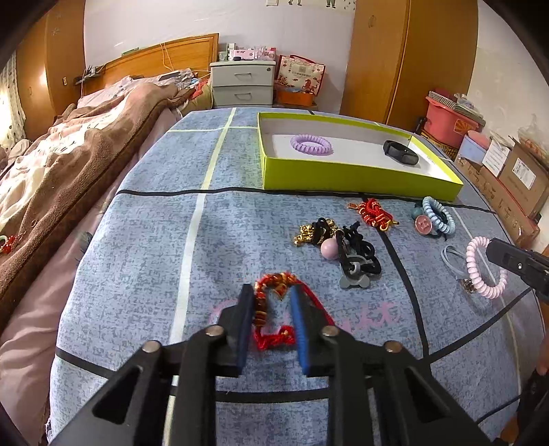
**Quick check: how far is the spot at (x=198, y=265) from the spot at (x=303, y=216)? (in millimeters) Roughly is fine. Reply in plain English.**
Looks like 90 mm.

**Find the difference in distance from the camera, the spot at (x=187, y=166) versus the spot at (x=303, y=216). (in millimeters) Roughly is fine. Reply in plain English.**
That's about 41 mm.

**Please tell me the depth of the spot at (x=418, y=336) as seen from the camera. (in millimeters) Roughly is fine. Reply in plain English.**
The spot at (x=418, y=336) sits about 103 mm away.

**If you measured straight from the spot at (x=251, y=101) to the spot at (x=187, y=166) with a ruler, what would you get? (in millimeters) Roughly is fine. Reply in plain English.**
Best guess: 1201 mm.

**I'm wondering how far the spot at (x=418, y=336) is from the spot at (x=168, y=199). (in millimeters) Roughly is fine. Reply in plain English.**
I'd say 225 mm.

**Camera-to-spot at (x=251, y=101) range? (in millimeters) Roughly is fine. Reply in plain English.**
About 1129 mm from the camera.

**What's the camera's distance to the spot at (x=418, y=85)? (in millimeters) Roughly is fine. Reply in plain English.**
About 682 mm from the camera.

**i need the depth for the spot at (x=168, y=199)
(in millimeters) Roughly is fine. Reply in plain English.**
It's about 173 mm away.

